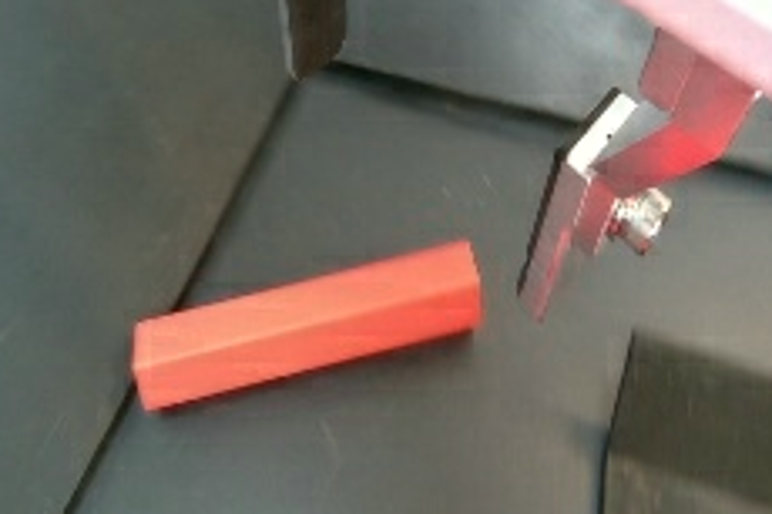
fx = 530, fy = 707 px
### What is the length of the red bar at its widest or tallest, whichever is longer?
roughly 0.147 meters

